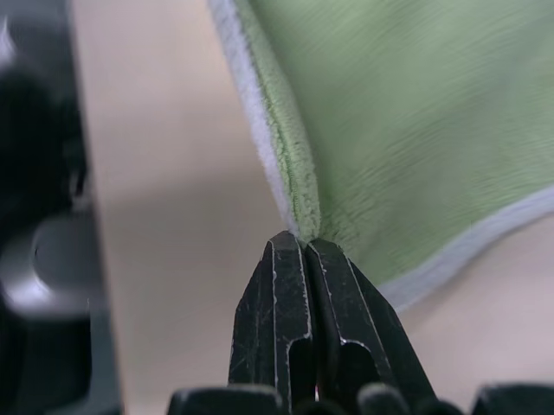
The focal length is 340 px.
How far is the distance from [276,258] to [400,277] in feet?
0.18

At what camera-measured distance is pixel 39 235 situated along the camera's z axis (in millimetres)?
268

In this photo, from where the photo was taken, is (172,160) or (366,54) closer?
(366,54)

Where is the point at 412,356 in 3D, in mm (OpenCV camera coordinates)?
(24, 26, 59)

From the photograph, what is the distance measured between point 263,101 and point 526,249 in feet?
0.39

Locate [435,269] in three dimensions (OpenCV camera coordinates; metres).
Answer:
(0.055, 0.021, 0.115)

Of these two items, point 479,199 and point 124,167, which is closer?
point 479,199

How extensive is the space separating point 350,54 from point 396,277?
3.44 inches

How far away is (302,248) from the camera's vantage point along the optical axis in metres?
0.08

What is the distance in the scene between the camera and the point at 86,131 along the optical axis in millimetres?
183

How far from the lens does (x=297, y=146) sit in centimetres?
9.0

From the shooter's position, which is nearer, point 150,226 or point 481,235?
point 481,235

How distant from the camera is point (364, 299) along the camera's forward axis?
6.6 cm

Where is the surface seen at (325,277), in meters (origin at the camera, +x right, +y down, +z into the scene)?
(0.011, 0.014, 0.070)

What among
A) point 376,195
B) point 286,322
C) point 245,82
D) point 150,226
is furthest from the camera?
point 150,226

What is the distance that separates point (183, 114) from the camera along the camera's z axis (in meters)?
0.18

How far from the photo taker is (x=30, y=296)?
25.8 cm

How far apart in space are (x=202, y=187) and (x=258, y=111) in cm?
8.1

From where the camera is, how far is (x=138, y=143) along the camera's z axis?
0.574 ft

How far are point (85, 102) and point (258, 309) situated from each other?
17.3 cm

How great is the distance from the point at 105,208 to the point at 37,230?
0.15 metres

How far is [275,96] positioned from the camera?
9.1 centimetres

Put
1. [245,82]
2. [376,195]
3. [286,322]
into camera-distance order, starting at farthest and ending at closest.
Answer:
1. [376,195]
2. [245,82]
3. [286,322]
